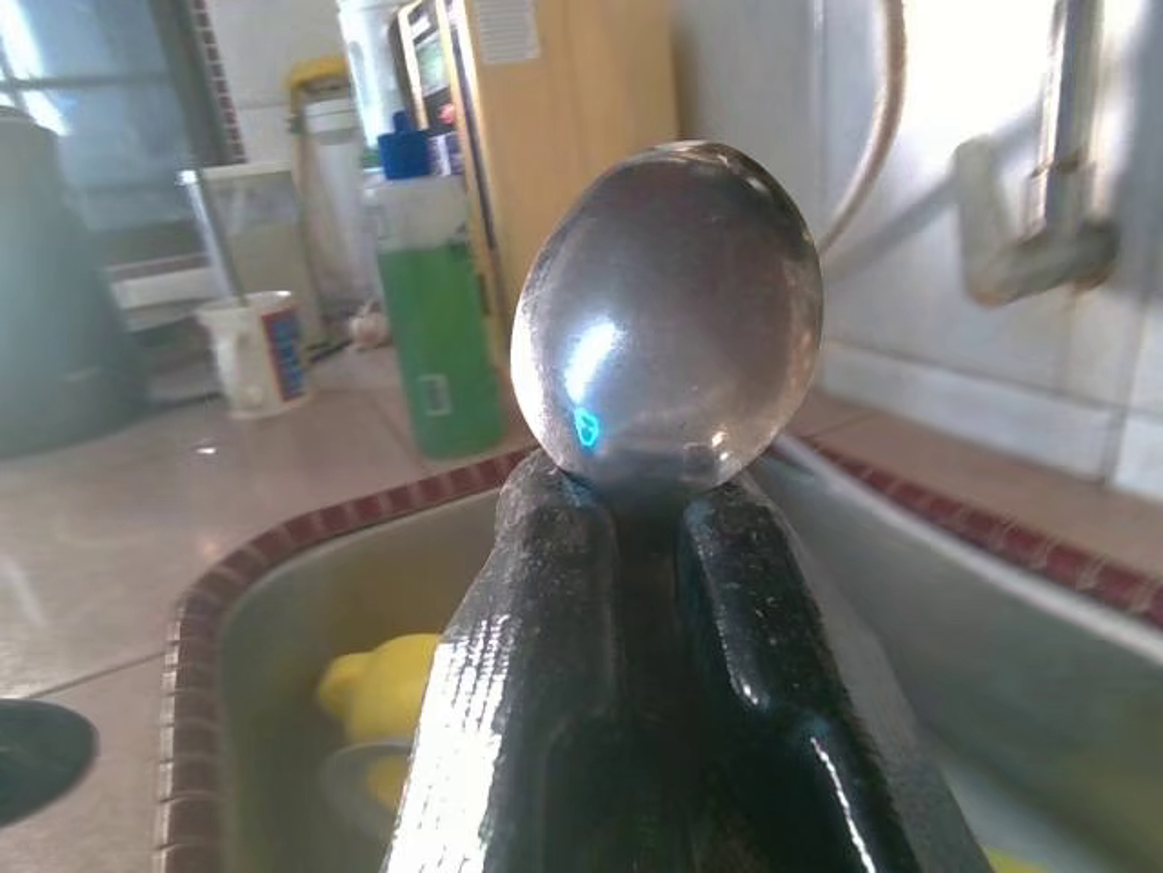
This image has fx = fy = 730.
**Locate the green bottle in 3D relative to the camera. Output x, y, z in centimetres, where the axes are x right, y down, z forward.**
(-8.6, -6.7, 43.3)

